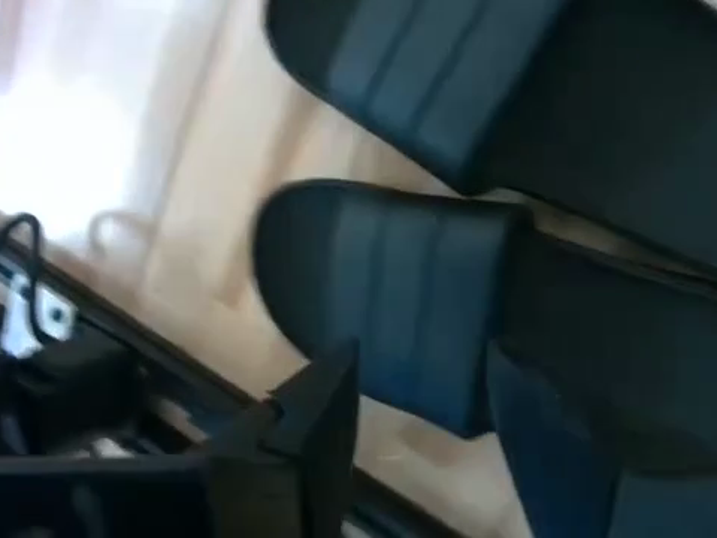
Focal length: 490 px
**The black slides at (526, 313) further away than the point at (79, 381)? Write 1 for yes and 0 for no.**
0

